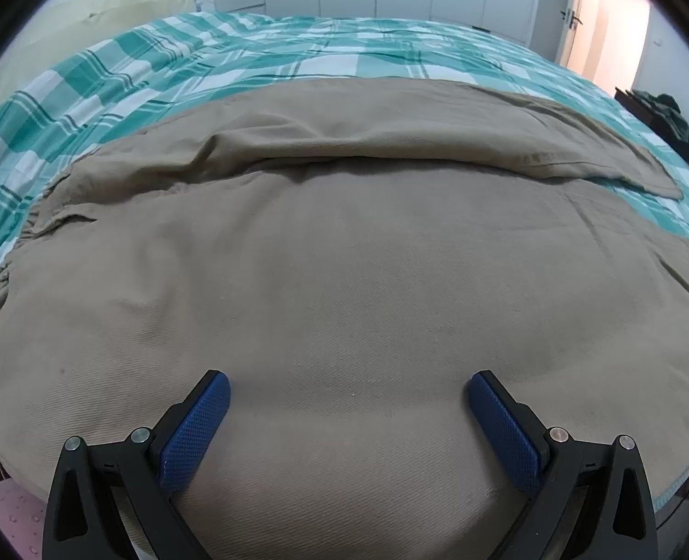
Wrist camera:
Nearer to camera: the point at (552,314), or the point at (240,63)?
the point at (552,314)
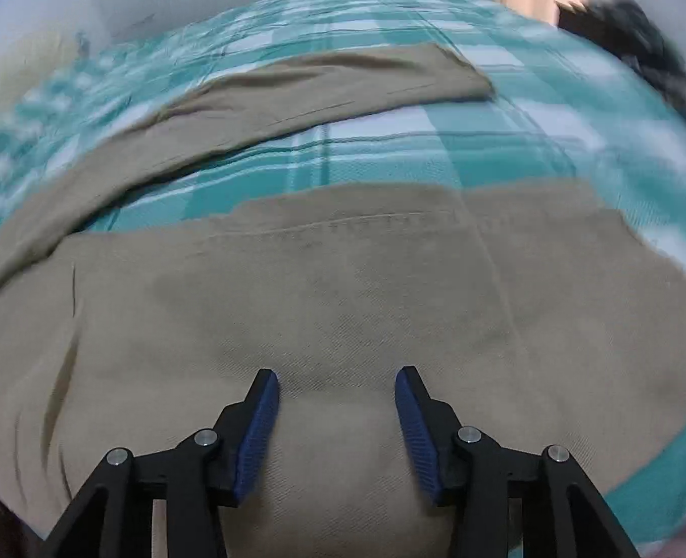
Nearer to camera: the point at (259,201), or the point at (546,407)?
the point at (546,407)
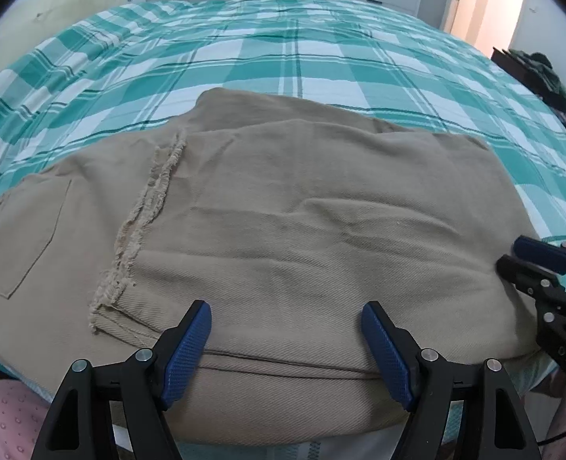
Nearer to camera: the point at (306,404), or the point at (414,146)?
the point at (306,404)
